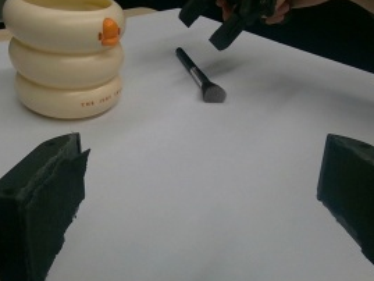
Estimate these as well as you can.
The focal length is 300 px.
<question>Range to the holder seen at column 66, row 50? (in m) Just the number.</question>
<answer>0.236</answer>
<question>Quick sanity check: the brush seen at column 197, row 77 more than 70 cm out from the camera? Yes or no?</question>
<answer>no</answer>
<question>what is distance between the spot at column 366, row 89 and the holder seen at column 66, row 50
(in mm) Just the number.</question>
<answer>447</answer>
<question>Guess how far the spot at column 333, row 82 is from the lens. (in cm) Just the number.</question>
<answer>47.6</answer>
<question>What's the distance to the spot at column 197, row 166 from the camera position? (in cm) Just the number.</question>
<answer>26.7</answer>
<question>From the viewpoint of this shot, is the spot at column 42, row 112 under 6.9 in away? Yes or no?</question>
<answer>no</answer>
